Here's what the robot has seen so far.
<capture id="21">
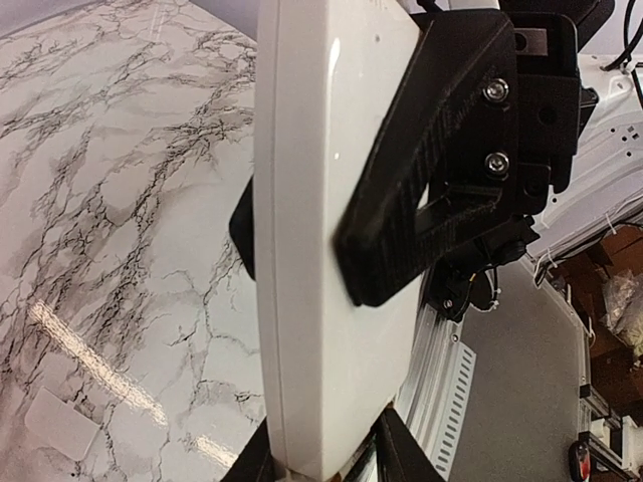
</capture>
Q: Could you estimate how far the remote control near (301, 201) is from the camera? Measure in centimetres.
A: 4.8 cm
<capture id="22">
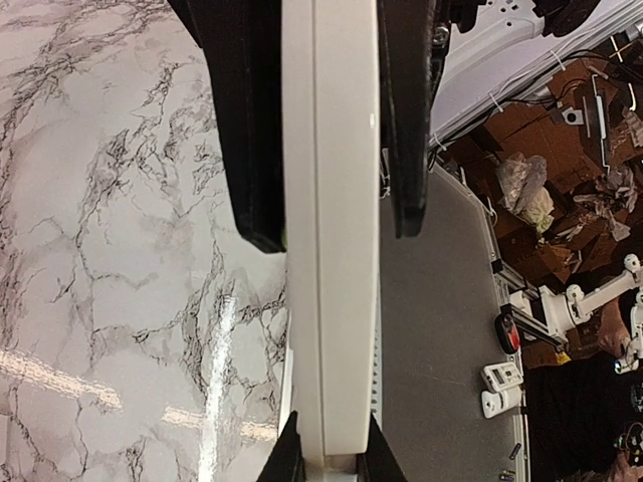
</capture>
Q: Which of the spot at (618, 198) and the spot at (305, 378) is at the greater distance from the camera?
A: The spot at (618, 198)
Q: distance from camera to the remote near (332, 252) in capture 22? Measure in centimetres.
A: 5.3 cm
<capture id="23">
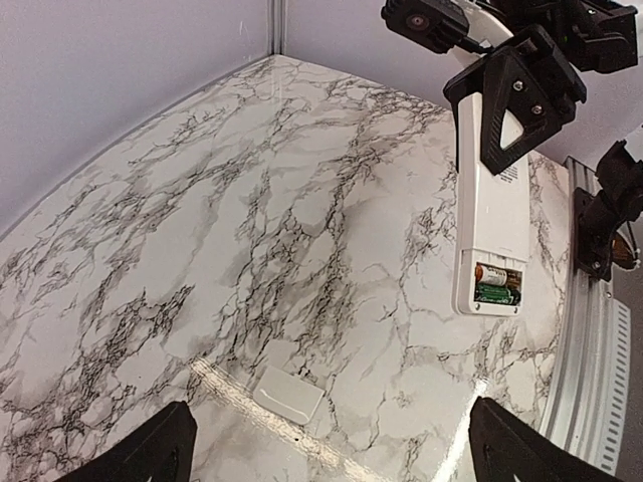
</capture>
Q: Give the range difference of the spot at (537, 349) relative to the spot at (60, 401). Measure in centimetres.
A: 7.3 cm
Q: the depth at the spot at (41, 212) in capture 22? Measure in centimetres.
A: 20.5 cm
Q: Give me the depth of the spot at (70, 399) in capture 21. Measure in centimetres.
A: 18.9 cm
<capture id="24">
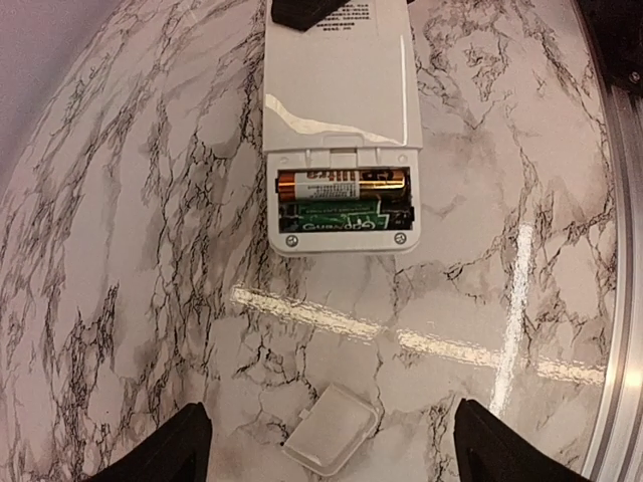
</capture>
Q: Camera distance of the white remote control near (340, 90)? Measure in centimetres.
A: 10.6 cm
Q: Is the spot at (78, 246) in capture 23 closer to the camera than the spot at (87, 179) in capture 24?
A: No
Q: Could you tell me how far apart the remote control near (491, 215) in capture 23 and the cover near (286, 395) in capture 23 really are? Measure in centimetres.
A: 22.0 cm
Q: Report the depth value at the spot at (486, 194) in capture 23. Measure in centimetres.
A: 17.5 cm
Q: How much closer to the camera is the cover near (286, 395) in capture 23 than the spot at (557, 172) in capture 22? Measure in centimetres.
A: 199.4 cm
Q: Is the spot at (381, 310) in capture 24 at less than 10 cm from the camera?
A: No
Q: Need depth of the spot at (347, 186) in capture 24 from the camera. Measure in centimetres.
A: 11.0 cm
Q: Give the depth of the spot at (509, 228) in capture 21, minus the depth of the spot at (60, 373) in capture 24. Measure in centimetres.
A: 12.5 cm
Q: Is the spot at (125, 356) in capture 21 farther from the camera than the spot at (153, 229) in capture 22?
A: No
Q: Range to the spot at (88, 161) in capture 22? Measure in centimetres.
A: 24.7 cm
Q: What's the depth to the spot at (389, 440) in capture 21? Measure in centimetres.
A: 7.2 cm
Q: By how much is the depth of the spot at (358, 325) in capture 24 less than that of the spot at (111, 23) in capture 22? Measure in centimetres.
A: 10.4 cm
